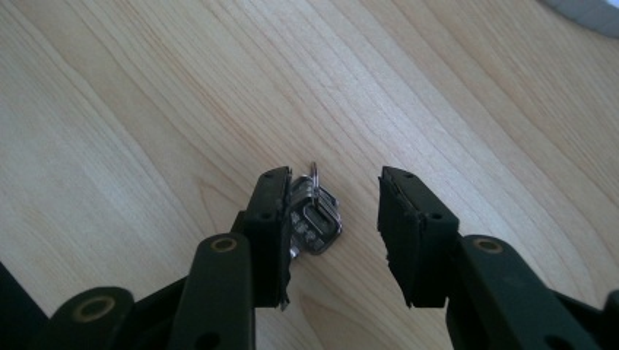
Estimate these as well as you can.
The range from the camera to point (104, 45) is 15 cm.
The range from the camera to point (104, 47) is 15 cm.
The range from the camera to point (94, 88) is 15 cm.
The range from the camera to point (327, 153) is 15 cm.
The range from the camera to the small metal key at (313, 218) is 14 cm.
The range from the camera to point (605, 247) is 14 cm.
